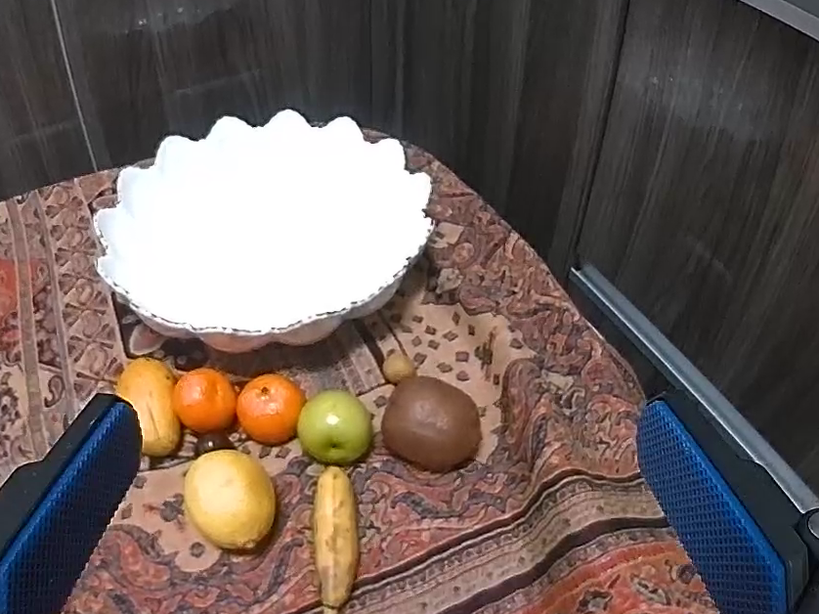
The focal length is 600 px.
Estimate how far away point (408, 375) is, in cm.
42.0
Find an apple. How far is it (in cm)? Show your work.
Pixel: (332, 423)
Edge pixels: (297, 427), (371, 427)
Apparent size = 371 - 297 = 74 px
Real size: about 4.7 cm
Distance = focal length * real size / apparent size = 600 * 4.7 / 74 = 38.1 cm
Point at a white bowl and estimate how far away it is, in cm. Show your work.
Pixel: (283, 229)
Edge pixels: (103, 249), (425, 212)
Apparent size = sqrt((425 - 103)^2 + (249 - 212)^2) = 324 px
Real size: about 27.3 cm
Distance = focal length * real size / apparent size = 600 * 27.3 / 324 = 50.6 cm
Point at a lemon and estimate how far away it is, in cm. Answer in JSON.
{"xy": [230, 494], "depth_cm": 31.0}
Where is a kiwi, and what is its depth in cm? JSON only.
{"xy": [430, 427], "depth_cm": 35.5}
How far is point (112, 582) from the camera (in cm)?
29.2
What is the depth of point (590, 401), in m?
0.40
